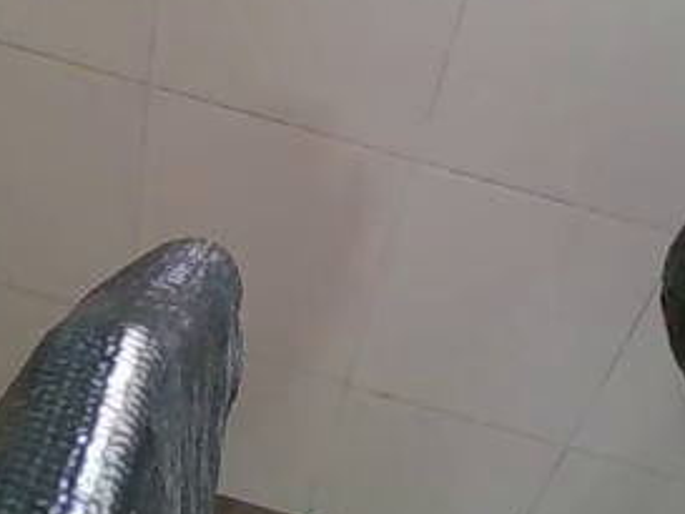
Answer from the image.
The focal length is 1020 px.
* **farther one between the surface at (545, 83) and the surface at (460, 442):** surface at (460, 442)
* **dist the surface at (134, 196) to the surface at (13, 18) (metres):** 0.151
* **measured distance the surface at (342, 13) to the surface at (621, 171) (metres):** 0.203
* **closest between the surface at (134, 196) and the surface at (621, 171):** surface at (621, 171)
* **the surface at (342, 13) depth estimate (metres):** 0.614
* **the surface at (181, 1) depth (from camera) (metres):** 0.633
